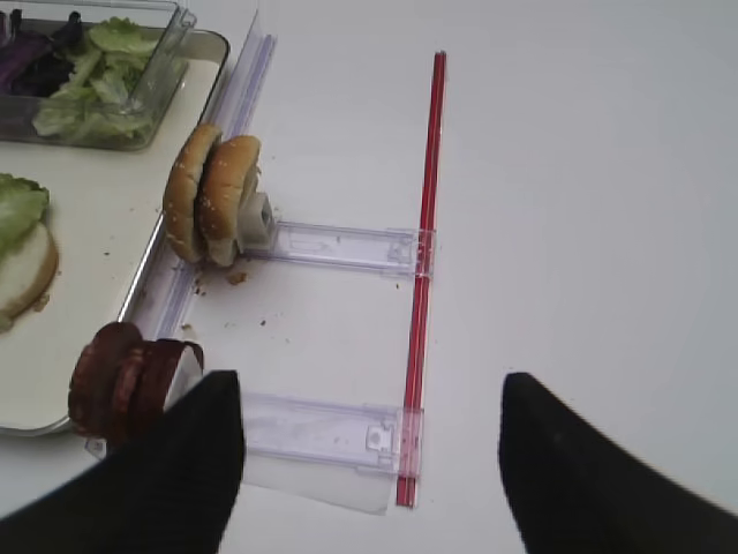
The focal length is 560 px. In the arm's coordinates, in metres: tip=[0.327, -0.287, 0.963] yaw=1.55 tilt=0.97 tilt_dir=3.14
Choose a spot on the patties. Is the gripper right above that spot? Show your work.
Patties: pixel (121, 375)
Where the gripper would land: (378, 549)
Error right in the picture ≈ -0.131 m
Error up in the picture ≈ 0.074 m
Picture right, in the arm's axes = (cos(yaw), sin(yaw)) = (cos(1.55), sin(1.55)) = (0.021, 1.000)
Picture up, in the arm's axes = (-sin(yaw), cos(yaw)) = (-1.000, 0.021)
Move = error right * picture right + error up * picture up = -0.131 * (0.021, 1.000) + 0.074 * (-1.000, 0.021) = (-0.077, -0.129) m
Target = tip + move = (0.327, -0.287) + (-0.077, -0.129) = (0.250, -0.416) m
Length of the move = sqrt((-0.077)^2 + (-0.129)^2) = 0.150 m
Lined up (within 0.02 m)? 0.150 >= 0.02, so no
